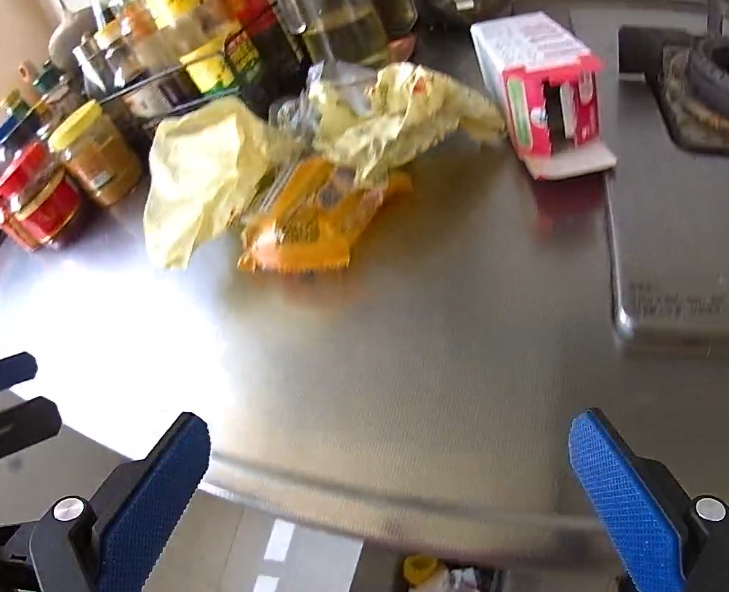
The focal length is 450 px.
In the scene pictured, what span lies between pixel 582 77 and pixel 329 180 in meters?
0.16

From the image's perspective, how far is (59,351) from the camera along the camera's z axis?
321 mm

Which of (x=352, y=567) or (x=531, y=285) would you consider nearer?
(x=531, y=285)

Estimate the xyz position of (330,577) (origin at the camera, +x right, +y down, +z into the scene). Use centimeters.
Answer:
(-8.4, 63.3, 86.5)

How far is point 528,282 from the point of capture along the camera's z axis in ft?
0.70

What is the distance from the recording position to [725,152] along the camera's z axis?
0.660ft

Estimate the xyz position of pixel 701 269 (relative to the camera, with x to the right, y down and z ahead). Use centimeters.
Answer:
(16.0, -1.2, 16.9)

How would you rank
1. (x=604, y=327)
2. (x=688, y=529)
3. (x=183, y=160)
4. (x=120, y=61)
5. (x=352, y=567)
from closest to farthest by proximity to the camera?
1. (x=688, y=529)
2. (x=604, y=327)
3. (x=183, y=160)
4. (x=120, y=61)
5. (x=352, y=567)

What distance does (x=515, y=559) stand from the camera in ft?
0.47

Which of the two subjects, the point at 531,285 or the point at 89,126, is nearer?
the point at 531,285

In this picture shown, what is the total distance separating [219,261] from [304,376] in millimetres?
127

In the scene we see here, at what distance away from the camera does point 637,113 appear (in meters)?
0.24

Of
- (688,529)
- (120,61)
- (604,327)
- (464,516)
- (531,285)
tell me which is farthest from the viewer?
(120,61)

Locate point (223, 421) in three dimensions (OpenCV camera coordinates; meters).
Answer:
(-0.076, 0.067, 0.225)

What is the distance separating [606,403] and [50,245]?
55.1 centimetres

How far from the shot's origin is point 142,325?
297 mm

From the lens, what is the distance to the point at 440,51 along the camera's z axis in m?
0.40

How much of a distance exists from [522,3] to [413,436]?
505 millimetres

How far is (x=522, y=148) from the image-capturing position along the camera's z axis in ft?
0.83

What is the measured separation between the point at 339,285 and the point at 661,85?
0.28m

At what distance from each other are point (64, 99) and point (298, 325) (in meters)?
0.49

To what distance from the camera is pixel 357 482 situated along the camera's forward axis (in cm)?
18.3

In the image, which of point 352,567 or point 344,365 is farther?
point 352,567
